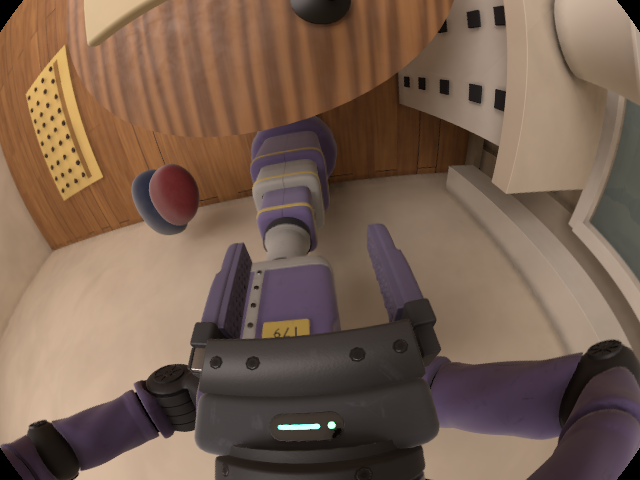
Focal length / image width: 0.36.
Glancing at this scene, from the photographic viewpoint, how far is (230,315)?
0.303 ft

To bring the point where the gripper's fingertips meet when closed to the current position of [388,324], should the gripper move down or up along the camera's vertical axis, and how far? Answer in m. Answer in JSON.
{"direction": "down", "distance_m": 0.024}

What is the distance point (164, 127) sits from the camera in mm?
387

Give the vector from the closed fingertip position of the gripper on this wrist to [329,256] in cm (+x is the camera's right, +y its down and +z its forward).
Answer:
(4.4, 6.0, 74.0)

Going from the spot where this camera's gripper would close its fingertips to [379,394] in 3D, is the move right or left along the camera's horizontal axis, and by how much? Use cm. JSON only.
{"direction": "right", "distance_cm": 2.3}

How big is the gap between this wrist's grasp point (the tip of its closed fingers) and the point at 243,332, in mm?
221

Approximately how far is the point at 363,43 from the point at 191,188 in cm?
63.3

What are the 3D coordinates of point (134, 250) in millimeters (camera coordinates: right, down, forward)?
(-1141, 65, 1093)

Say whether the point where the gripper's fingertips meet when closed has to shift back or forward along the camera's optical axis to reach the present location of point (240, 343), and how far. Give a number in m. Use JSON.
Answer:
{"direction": "back", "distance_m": 0.064}

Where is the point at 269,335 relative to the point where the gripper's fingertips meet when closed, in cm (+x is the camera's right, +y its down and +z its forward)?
(-5.8, 12.2, 14.7)

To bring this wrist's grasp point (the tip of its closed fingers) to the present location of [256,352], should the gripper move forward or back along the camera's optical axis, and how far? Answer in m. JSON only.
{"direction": "back", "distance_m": 0.066}

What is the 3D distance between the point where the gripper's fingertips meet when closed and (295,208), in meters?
0.424

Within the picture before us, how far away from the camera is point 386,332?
6.4 cm

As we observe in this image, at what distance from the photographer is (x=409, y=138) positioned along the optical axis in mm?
1179

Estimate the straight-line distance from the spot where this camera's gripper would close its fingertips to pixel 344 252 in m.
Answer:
0.755

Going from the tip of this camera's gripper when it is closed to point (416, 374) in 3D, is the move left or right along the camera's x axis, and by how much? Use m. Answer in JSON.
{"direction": "right", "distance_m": 0.034}

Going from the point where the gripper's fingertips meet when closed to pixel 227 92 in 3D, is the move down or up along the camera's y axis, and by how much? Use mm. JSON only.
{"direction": "up", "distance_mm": 296}

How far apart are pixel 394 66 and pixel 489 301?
0.734 metres

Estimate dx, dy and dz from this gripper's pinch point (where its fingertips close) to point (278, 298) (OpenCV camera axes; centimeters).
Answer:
(-5.5, 8.5, 20.4)

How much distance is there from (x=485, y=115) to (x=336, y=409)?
0.746m
